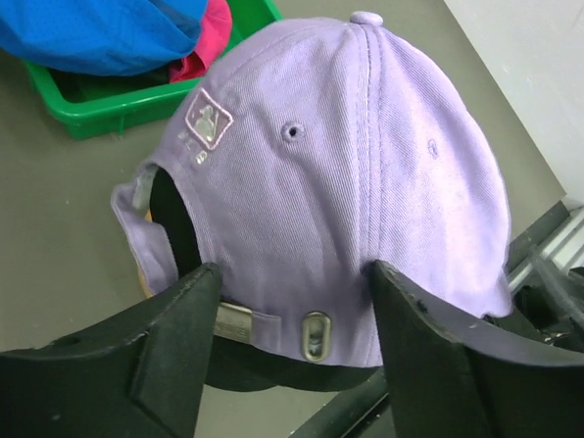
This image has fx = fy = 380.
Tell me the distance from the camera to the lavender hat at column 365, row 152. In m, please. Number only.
0.134

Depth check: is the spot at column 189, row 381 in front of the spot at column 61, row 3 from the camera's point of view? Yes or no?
Yes

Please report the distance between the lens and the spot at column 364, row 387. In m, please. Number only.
0.377

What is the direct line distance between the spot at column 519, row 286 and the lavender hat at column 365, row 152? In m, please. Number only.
0.480

